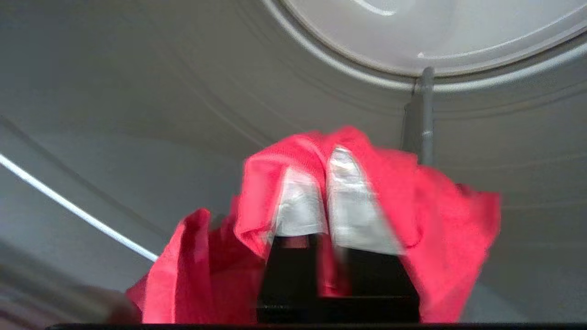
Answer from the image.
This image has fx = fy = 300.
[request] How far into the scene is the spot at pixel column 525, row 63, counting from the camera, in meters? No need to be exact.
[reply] Its depth is about 0.48 meters.
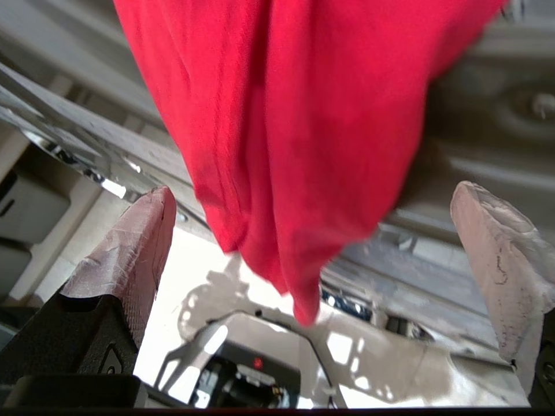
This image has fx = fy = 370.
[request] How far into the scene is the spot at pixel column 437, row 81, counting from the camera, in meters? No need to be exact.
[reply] Its depth is about 0.12 meters.
